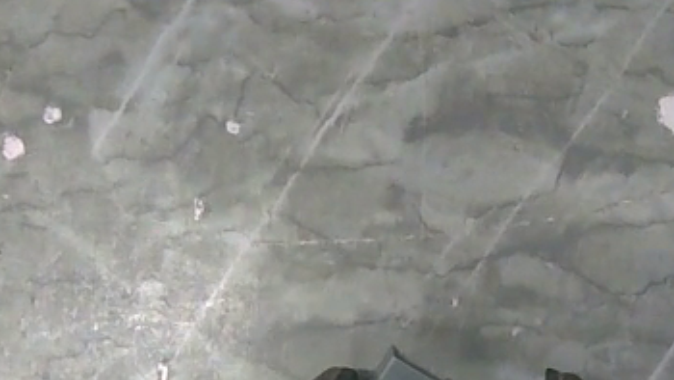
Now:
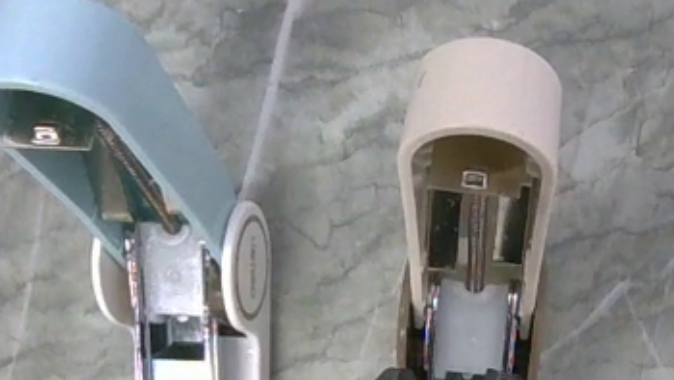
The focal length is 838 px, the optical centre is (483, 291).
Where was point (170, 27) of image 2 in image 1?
out of view
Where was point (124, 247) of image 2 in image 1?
out of view
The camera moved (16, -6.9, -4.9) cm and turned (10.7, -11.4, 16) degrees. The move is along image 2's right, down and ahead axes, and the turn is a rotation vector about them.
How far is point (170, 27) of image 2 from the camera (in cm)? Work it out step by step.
Match in image 1: out of view, so can't triangulate
Depth by eye ≈ 17.6 cm
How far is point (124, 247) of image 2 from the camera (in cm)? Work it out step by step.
Match in image 1: out of view, so can't triangulate
Depth by eye ≈ 15.9 cm
